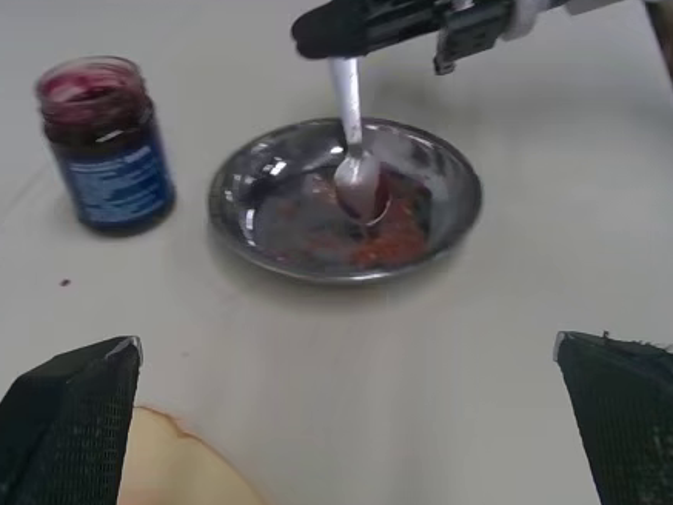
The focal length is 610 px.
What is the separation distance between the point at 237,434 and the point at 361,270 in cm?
9.1

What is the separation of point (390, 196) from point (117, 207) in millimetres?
145

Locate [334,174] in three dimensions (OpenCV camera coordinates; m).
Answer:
(-0.001, -0.042, 0.342)

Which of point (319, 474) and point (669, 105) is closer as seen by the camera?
point (319, 474)

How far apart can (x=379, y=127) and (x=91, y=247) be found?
17.2 cm

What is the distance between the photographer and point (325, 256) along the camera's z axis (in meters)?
0.304

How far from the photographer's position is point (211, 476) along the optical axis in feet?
0.672

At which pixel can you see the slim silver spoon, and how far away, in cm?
(351, 154), 34.1 cm

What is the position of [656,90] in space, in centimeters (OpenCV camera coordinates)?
(22.0, -11.1, 43.7)

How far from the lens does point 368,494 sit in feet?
0.696

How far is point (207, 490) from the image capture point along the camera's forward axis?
0.200 m

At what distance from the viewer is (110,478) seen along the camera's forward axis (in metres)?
0.082

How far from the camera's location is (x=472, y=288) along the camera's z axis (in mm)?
290

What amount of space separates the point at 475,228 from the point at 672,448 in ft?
0.834

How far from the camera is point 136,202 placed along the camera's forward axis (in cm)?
31.5

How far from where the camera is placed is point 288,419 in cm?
23.6

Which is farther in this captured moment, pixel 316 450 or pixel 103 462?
pixel 316 450

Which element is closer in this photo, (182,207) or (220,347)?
(220,347)
